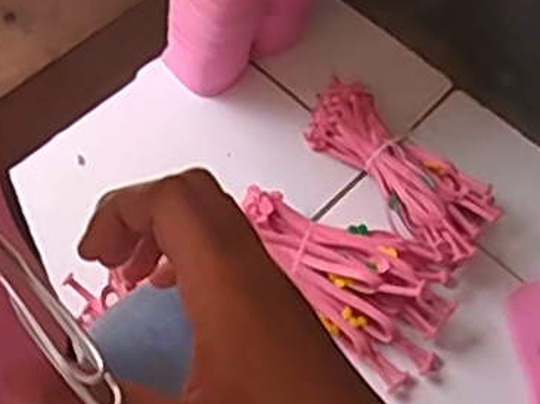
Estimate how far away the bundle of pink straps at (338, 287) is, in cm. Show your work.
Opposite edges: (253, 185), (407, 389)
Physical size ≈ 24.1 cm
Size in pixels = √((407 - 253)² + (389 - 185)²) = 256 px
Focal length ≈ 860 px
Depth = focal length × physical size / size in pixels = 860 × 24.1 / 256 = 81.0 cm
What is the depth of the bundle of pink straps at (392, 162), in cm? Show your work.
Opposite edges: (314, 103), (478, 235)
Physical size ≈ 20.6 cm
Size in pixels = √((478 - 314)² + (235 - 103)²) = 211 px
Depth = focal length × physical size / size in pixels = 860 × 20.6 / 211 = 84.0 cm
